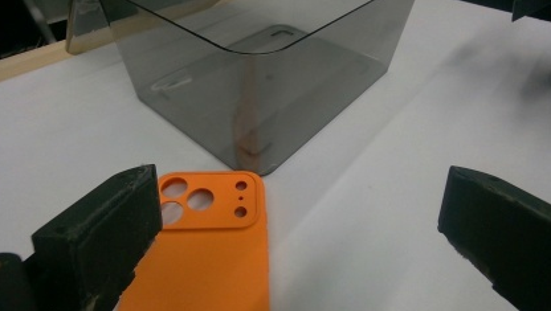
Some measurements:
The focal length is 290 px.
pixel 481,261 distance from viewpoint: 7.2 centimeters
foreground pick, pixel 290,200 vs pixel 310,144: Pixel 290,200
point-to-point distance pixel 310,144–pixel 138,70: 15.1 centimeters
camera range to pixel 343,273: 16.9 centimeters
Euclidean distance pixel 481,261 to pixel 248,58: 11.7 centimeters
pixel 138,70 observed depth: 22.9 centimeters
depth reading for pixel 248,58: 13.7 centimeters
pixel 290,200–pixel 280,152 distance: 3.5 centimeters
